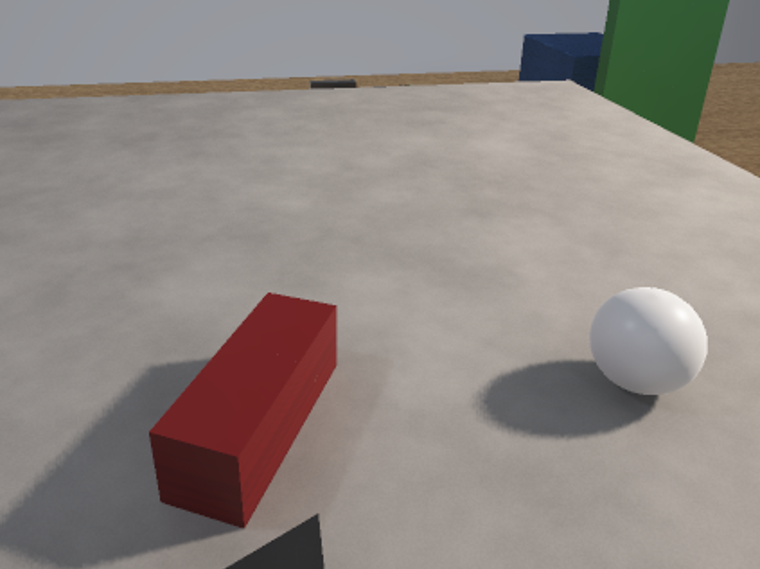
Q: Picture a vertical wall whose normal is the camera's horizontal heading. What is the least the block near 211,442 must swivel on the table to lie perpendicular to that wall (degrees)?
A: around 15 deg
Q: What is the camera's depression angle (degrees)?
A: around 31 deg
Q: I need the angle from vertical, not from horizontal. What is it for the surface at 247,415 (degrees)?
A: around 90 deg
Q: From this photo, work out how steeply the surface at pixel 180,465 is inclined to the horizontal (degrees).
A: around 90 deg
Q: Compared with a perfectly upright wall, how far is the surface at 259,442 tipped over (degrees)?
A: around 1 deg
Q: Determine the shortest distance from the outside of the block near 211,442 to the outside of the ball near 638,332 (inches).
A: around 4.1 inches
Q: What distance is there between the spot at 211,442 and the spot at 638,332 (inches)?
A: around 6.4 inches
